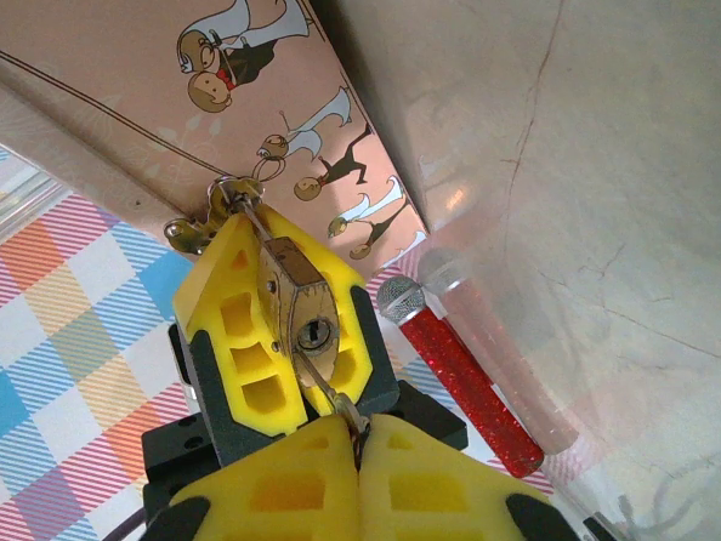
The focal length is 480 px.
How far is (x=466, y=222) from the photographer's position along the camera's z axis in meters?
0.172

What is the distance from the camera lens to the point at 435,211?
21.1 cm

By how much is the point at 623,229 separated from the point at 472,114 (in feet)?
0.141

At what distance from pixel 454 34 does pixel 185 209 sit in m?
0.103

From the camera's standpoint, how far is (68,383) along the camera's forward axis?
73.3 centimetres

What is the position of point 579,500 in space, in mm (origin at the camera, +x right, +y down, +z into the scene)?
(196, 206, 432)

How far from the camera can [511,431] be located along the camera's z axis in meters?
0.465

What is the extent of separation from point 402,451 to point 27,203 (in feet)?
2.823

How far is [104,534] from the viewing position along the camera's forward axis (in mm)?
710

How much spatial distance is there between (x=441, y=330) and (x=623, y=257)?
0.405 m

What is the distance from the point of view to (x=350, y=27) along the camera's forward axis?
14.8 centimetres

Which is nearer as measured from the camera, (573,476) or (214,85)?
(214,85)

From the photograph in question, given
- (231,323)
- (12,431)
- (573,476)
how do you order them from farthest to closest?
1. (12,431)
2. (573,476)
3. (231,323)

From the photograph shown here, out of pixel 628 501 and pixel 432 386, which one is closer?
pixel 628 501

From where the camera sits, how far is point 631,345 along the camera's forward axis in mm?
111

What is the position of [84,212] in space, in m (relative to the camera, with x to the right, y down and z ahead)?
(-0.446, -0.093, 0.753)

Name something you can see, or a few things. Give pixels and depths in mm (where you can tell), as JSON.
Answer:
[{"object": "padlock", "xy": [296, 305], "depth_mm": 114}, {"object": "key", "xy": [338, 398]}]

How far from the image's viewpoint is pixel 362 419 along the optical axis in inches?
3.46
